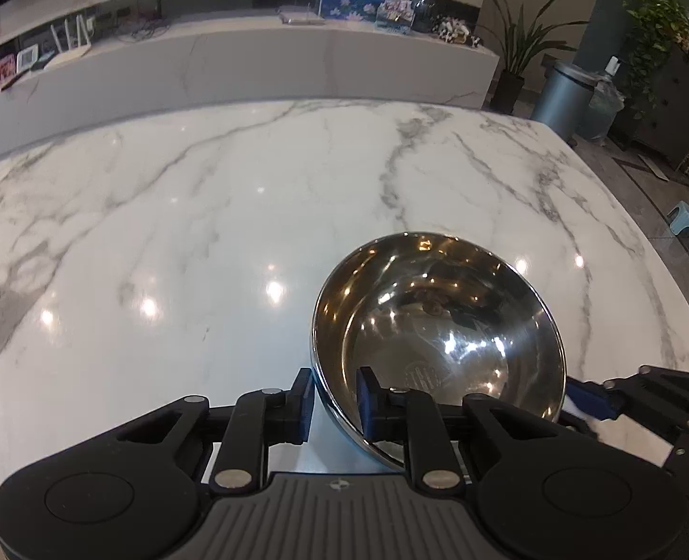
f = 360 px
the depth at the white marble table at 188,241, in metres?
0.256 metres.

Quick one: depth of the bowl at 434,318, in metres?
0.192 metres.

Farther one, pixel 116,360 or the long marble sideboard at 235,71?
The long marble sideboard at 235,71.

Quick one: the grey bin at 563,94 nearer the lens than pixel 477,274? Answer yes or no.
No.

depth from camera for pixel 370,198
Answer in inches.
12.3 inches.

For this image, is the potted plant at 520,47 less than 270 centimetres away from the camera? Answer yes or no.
Yes.

